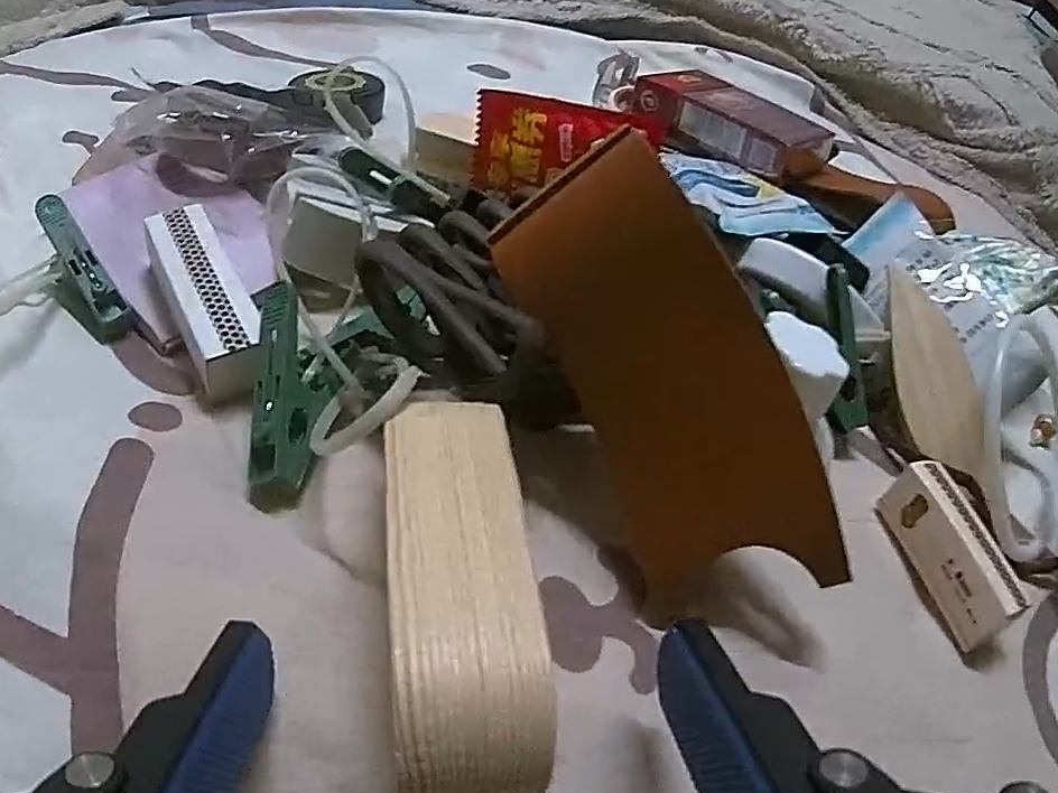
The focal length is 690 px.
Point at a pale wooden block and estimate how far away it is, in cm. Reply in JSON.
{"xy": [475, 711], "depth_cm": 9.7}
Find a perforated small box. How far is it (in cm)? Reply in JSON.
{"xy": [201, 286], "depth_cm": 17.2}
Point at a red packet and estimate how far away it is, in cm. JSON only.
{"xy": [531, 139], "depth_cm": 21.1}
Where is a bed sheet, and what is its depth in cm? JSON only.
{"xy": [46, 534], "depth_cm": 13.6}
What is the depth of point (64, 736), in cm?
11.0
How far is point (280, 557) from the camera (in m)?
0.147
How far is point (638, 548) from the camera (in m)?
0.147
